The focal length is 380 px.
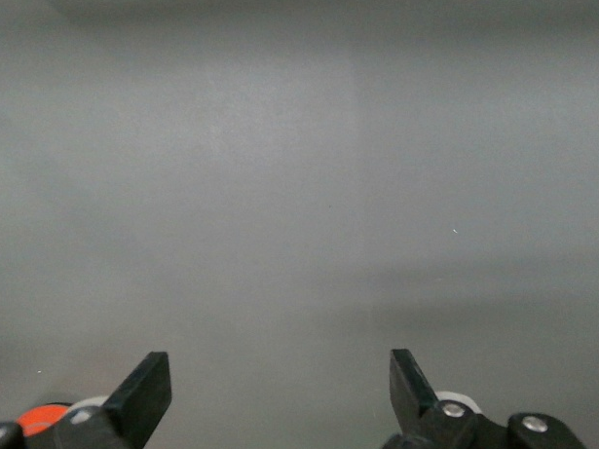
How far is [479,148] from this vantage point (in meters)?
0.543

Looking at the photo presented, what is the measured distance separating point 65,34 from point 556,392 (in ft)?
3.051

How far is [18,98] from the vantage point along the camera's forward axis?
58.3cm

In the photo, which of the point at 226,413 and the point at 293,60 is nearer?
the point at 293,60

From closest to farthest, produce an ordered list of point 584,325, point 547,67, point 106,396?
1. point 547,67
2. point 584,325
3. point 106,396

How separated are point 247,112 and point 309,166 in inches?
4.72

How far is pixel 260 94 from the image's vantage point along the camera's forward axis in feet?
1.827

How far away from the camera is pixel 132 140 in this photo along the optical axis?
0.578 meters

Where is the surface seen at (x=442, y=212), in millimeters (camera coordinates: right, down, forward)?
(213, -17, 558)

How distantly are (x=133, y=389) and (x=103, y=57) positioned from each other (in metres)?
0.588

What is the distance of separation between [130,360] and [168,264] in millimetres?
182

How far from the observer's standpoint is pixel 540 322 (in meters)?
0.567

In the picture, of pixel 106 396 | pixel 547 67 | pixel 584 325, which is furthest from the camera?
pixel 106 396

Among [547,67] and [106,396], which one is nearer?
[547,67]

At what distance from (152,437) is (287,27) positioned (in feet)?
2.286

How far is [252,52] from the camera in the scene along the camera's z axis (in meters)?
0.551

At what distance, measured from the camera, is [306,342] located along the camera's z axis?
0.598 m

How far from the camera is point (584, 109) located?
52.7 centimetres

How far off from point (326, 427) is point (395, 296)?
0.816 feet

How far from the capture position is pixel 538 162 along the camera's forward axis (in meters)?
0.540

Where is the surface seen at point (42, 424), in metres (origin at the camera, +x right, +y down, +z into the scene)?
(-0.398, 0.309, 0.580)

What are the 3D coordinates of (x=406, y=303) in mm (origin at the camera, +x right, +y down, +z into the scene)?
(166, 122, 579)
